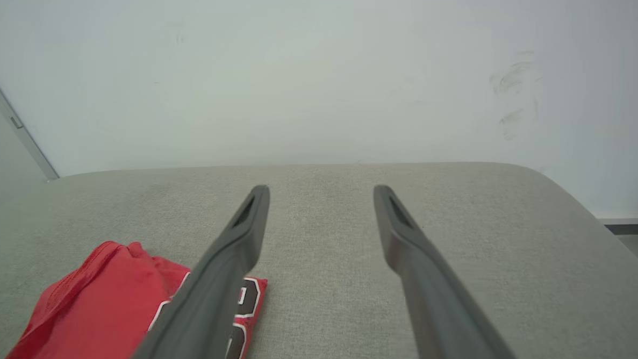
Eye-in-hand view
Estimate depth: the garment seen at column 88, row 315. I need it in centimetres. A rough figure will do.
23 cm from the camera.
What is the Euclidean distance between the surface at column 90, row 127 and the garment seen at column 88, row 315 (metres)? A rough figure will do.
roughly 0.79 m
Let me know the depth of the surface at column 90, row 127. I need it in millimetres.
The camera is 779 mm from the surface at column 90, row 127.
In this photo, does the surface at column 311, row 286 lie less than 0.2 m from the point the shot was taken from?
nope
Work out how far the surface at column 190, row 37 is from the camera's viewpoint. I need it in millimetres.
Somewhere near 604 mm.
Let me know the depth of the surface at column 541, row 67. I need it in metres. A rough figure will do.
0.54 m from the camera.
